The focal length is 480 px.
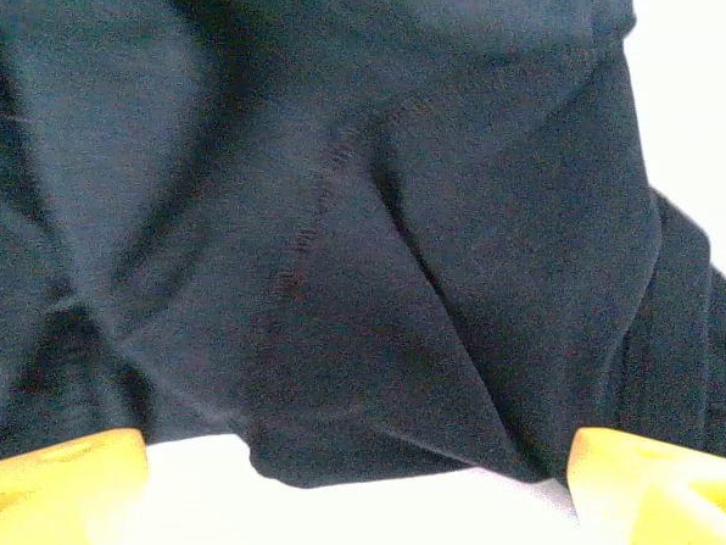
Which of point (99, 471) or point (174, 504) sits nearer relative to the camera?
point (99, 471)

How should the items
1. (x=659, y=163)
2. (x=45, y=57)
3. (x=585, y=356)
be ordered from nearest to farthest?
(x=45, y=57)
(x=585, y=356)
(x=659, y=163)

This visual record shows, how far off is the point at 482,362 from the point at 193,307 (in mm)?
86

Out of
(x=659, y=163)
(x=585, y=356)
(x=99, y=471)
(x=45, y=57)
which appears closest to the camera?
(x=99, y=471)

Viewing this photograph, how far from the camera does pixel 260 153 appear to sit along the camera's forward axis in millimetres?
134

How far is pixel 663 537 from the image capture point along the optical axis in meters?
0.068

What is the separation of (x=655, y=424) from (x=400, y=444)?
7.7cm

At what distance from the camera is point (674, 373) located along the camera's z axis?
0.147 metres

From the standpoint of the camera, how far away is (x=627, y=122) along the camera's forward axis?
5.63 inches

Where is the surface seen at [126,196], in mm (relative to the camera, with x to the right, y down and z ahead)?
(-62, -20, 124)

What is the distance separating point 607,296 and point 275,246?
0.320 feet

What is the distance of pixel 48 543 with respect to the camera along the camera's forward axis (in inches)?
2.54

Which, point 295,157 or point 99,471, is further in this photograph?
point 295,157

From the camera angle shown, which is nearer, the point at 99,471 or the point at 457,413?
the point at 99,471

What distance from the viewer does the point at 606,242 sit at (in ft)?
0.460

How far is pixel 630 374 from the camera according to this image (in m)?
0.149

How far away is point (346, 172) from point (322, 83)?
0.084ft

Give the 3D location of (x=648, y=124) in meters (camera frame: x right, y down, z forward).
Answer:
(0.102, -0.053, 0.171)

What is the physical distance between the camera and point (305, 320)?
13.7 centimetres

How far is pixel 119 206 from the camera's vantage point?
12.5 cm

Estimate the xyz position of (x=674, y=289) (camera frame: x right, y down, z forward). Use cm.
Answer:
(10.0, 0.5, 15.3)

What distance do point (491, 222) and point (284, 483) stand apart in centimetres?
10.2

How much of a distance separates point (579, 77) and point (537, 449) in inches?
4.37
